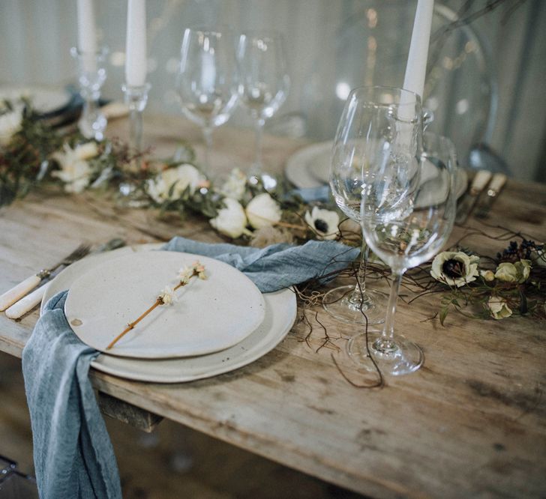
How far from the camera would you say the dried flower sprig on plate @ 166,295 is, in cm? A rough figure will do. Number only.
96
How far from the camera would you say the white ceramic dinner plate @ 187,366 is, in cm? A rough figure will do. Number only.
89
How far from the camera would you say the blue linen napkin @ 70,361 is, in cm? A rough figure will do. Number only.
87
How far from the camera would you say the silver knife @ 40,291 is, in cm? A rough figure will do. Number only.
101
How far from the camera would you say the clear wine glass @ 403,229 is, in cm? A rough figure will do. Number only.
91
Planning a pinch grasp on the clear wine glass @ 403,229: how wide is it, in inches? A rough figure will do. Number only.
3
